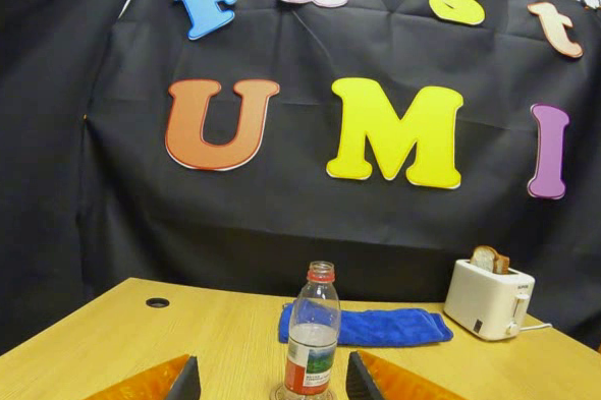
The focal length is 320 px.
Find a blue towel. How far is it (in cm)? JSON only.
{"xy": [379, 328], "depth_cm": 54.7}
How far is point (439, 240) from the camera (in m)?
0.711
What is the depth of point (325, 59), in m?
0.707
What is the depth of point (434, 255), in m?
0.723
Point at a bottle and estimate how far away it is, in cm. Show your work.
Position in the image: (316, 309)
Endpoints: (288, 331), (337, 338)
Apparent span = √((337 - 288)² + (338 - 331)²) = 49 px
Actual span ≈ 5.3 cm
Distance from the camera = focal length × actual span / apparent span = 320 × 5.3 / 49 = 34.6 cm
